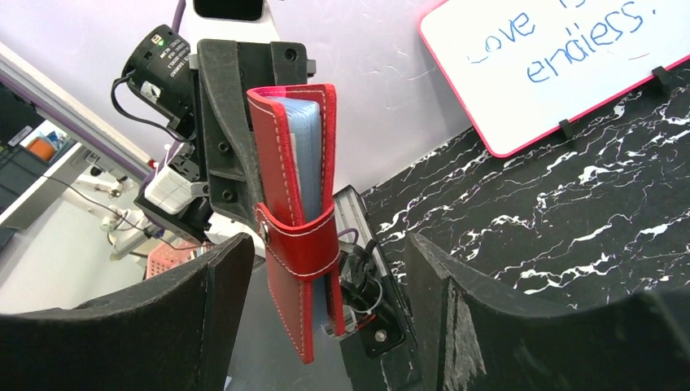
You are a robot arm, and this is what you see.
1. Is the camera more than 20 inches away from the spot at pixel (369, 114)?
yes
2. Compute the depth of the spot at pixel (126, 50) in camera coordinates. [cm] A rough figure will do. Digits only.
58
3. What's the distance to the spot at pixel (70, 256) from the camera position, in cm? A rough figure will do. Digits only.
228
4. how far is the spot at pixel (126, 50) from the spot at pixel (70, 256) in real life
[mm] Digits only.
2304
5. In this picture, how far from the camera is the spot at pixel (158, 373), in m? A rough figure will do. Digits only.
0.07
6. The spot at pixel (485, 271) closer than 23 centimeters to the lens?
no
